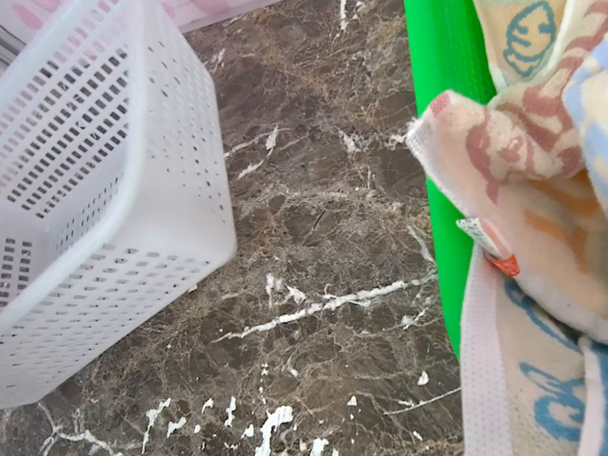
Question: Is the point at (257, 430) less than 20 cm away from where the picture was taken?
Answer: nope

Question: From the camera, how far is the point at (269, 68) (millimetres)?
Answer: approx. 470 mm

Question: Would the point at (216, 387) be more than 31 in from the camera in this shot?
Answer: nope

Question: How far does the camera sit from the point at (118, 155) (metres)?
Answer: approx. 0.548 m

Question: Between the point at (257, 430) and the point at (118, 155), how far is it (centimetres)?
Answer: approx. 34.7 cm

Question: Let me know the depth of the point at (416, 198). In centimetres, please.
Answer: approx. 31.9 cm

